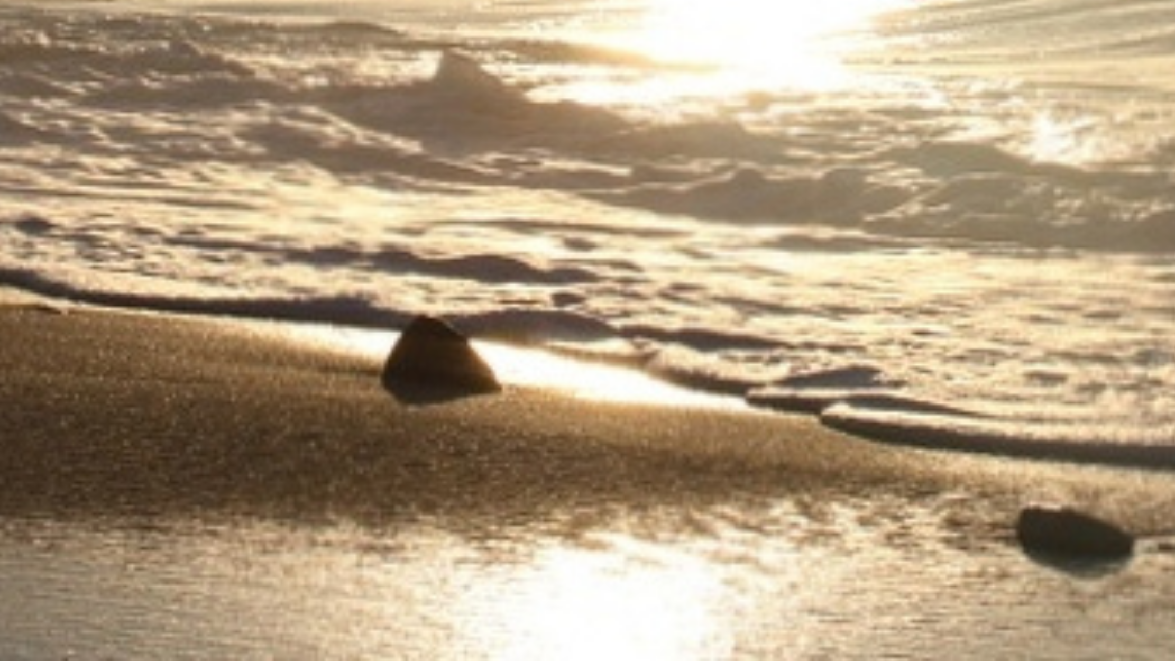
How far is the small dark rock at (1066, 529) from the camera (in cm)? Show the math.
Edges: (1011, 528), (1136, 538)
Real span ≈ 15.3 cm
Apparent span = √((1136 - 1011)² + (538 - 528)²) = 125 px
Focal length ≈ 4090 px
Depth = focal length · real span / apparent span = 4090 · 15.3 / 125 = 500.6 cm
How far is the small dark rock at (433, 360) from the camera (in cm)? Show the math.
Edges: (379, 379), (499, 380)
Real span ≈ 18.6 cm
Apparent span = √((499 - 379)² + (380 - 379)²) = 120 px
Depth = focal length · real span / apparent span = 4090 · 18.6 / 120 = 634.0 cm
